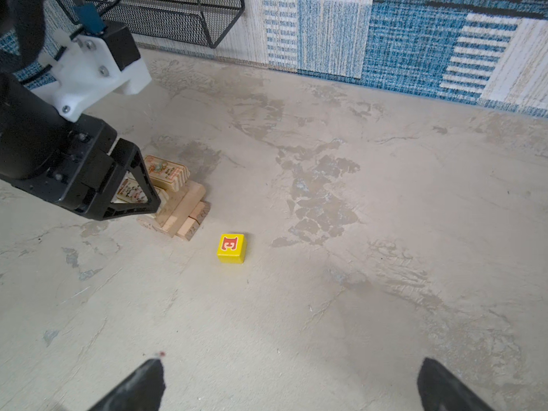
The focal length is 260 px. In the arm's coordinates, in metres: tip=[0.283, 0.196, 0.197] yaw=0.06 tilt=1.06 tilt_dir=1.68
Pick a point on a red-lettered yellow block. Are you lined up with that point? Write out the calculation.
Red-lettered yellow block: at (232, 245)
Going straight down, the gripper lands at: (304, 403)
Gap right in the picture ~ -0.080 m
Gap up in the picture ~ 0.148 m
Picture right, in the arm's axes = (cos(yaw), sin(yaw)) = (cos(0.06), sin(0.06)) = (0.998, 0.060)
Picture up, in the arm's axes = (-sin(yaw), cos(yaw)) = (-0.060, 0.998)
Move = gap right * picture right + gap up * picture up = -0.080 * (0.998, 0.060) + 0.148 * (-0.060, 0.998) = (-0.089, 0.143) m
New position = tip + move = (0.283, 0.196) + (-0.089, 0.143) = (0.194, 0.339) m
Distance to move = sqrt((-0.089)**2 + 0.143**2) = 0.168 m
Lined up (within 0.02 m)? 0.168 >= 0.02, so no
